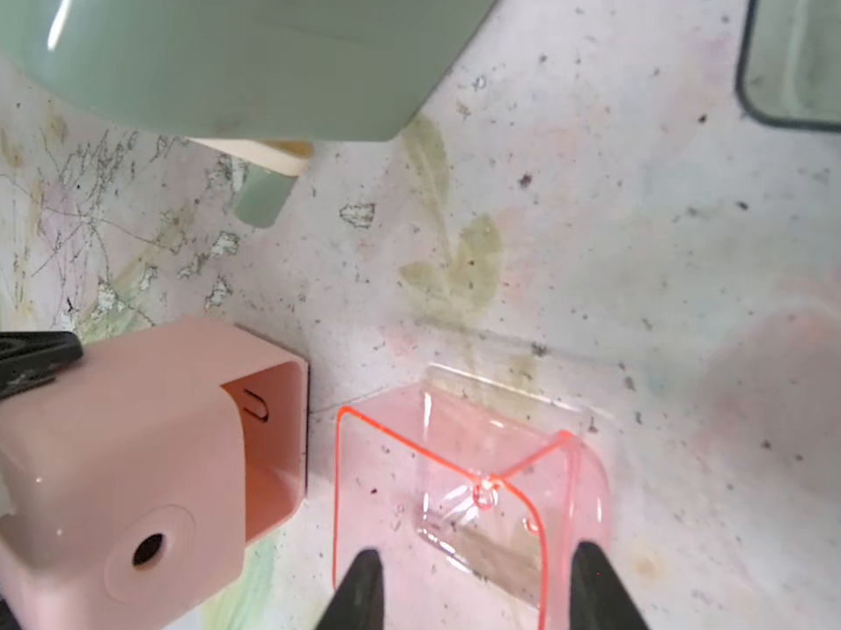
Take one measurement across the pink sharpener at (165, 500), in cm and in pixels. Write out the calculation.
Actual size ≈ 7.3 cm
Opposite edges: (84, 354), (216, 591)
Size in the image = √((216 - 84)² + (591 - 354)²) = 271 px
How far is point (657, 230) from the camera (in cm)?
12.1
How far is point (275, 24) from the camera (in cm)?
10.1
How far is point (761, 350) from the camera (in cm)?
11.2
